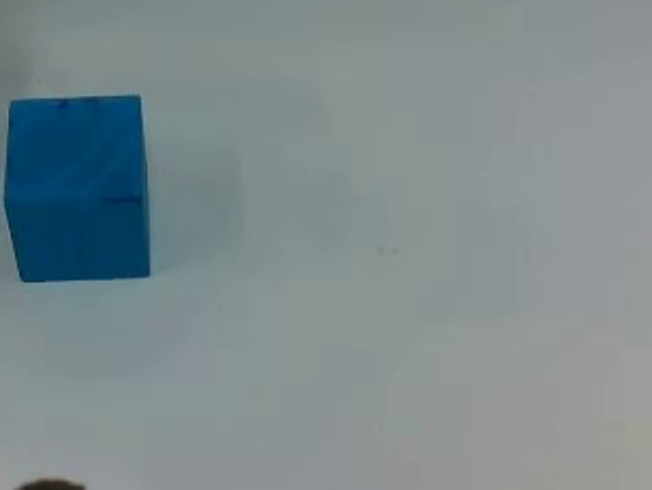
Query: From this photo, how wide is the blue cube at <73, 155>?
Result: 0.049 m
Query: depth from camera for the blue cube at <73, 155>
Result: 0.461 m
